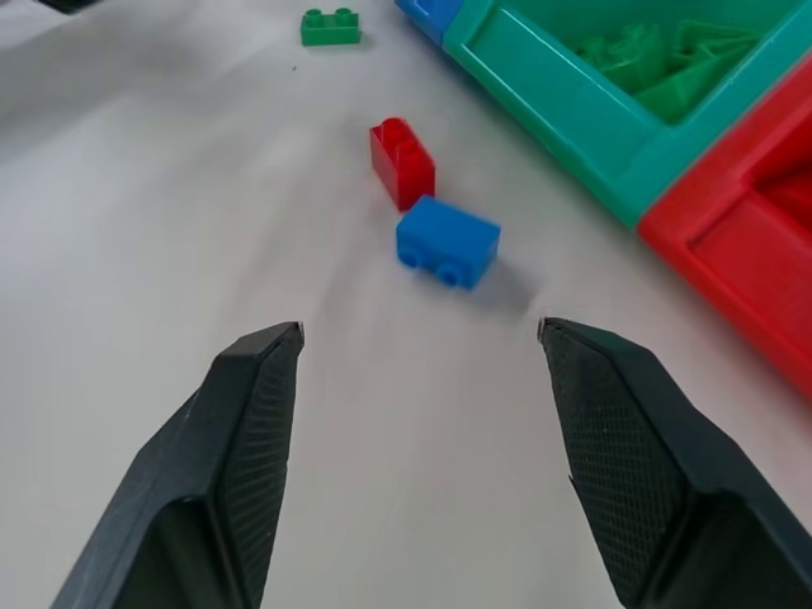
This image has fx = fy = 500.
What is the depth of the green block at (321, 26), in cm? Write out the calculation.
Actual span ≈ 3.1 cm
Edges: (301, 28), (359, 25)
Span in pixels = √((359 − 301)² + (28 − 25)²) = 58 px
Depth = focal length × actual span / span in pixels = 500 × 3.1 / 58 = 26.7 cm
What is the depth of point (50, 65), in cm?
26.4
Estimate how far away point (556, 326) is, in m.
0.10
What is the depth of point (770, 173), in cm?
13.7
